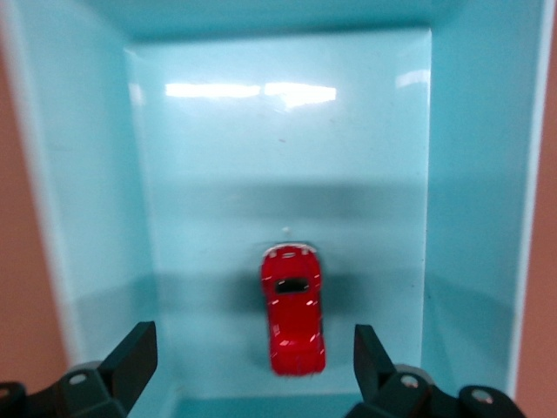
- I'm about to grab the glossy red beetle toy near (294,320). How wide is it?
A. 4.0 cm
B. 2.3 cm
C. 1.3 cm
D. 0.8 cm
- A
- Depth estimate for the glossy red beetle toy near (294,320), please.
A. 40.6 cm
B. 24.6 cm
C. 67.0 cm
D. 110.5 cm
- B
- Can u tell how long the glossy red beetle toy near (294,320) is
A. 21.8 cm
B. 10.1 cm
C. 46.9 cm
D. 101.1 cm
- B
